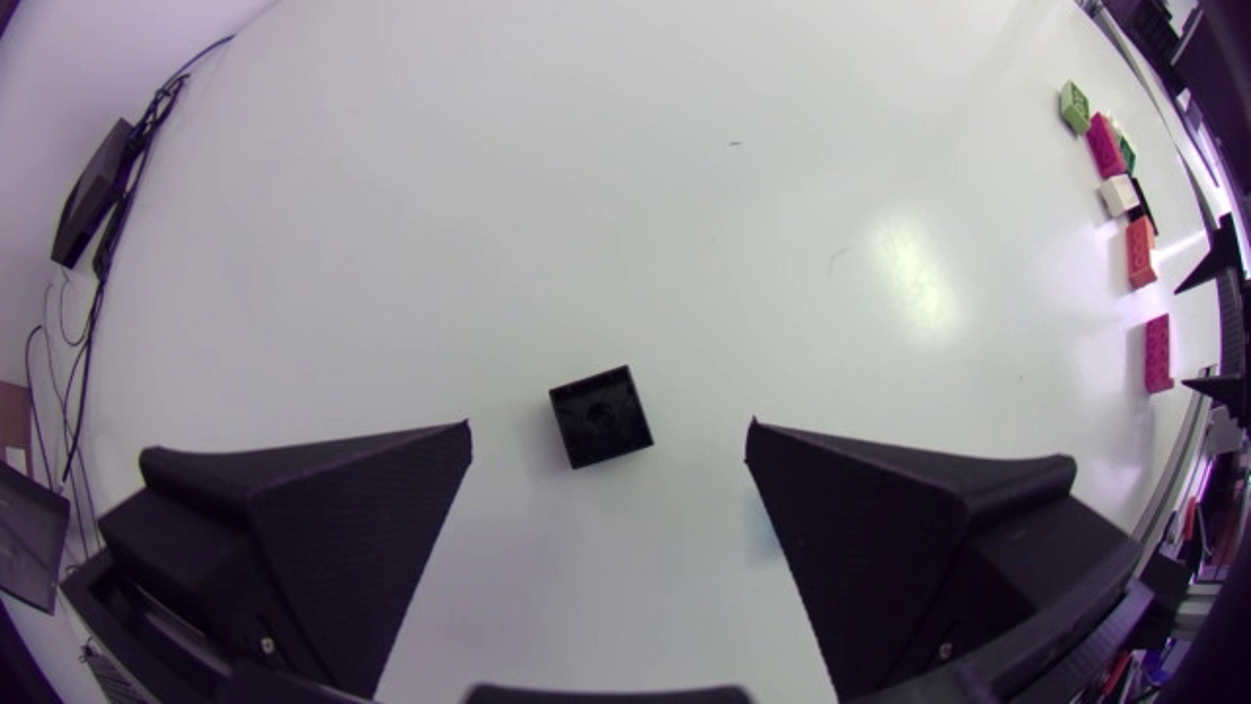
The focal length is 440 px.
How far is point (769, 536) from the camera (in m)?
0.16
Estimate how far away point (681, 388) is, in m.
0.18
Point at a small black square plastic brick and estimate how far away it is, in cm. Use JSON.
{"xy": [597, 403], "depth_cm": 16.2}
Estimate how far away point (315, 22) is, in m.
0.29
